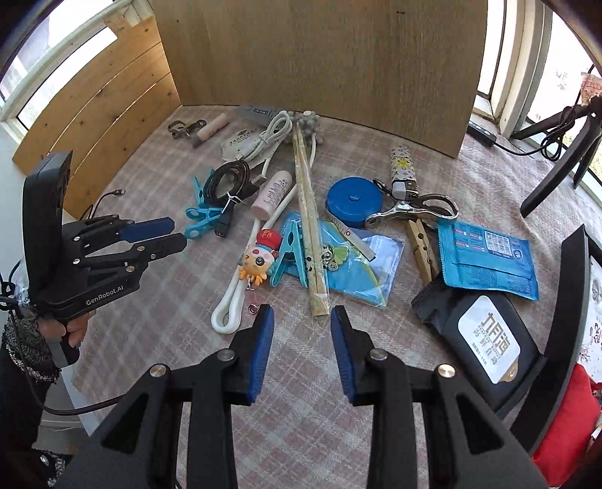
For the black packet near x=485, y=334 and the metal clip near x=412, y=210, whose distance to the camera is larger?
I think the metal clip.
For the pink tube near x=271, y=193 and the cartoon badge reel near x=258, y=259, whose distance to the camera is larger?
I think the pink tube.
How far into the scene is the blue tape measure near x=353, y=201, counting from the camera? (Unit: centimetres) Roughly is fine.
Close to 19 centimetres.
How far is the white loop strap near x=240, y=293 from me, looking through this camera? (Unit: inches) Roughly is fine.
The white loop strap near x=240, y=293 sits about 7 inches away.
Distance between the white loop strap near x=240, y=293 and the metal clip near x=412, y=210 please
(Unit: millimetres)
Just about 157 millimetres.
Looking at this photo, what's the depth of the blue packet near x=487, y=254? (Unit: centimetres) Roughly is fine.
Its depth is about 15 centimetres.
